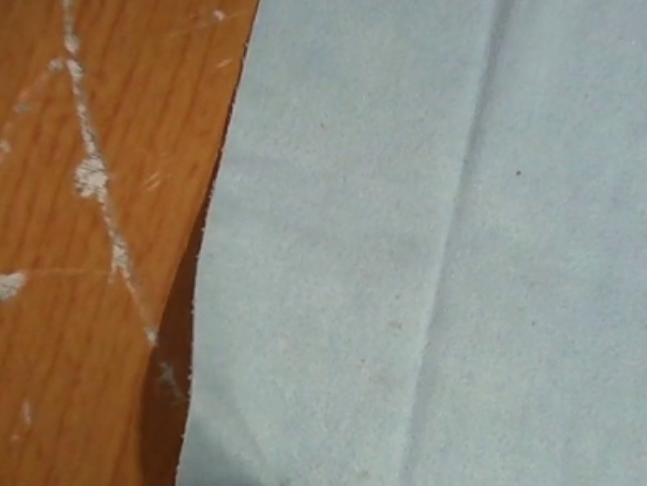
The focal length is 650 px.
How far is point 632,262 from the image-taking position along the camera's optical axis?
12.1 cm

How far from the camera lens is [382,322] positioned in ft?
0.349

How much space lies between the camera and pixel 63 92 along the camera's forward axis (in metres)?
0.099

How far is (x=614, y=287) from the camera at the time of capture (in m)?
0.119

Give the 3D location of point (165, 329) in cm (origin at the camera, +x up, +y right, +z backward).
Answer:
(-1.3, -2.4, -9.8)

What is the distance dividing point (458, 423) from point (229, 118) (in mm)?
62

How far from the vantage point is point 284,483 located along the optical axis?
98 mm

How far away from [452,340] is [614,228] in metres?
0.038

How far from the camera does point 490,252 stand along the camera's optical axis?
0.374ft

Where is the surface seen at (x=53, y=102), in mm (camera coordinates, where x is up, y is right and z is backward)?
(22, -41, -99)

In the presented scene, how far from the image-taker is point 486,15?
0.121 m

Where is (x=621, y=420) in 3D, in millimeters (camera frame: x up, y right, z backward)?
(-31, 52, -116)

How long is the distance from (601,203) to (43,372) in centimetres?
9.9

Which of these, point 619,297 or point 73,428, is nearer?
point 73,428

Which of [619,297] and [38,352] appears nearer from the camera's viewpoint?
[38,352]

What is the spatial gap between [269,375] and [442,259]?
3.5 cm

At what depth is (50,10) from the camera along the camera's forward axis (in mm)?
101

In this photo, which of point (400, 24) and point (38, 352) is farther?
point (400, 24)

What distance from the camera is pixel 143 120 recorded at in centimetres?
10.2

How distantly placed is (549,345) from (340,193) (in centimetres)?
4.5
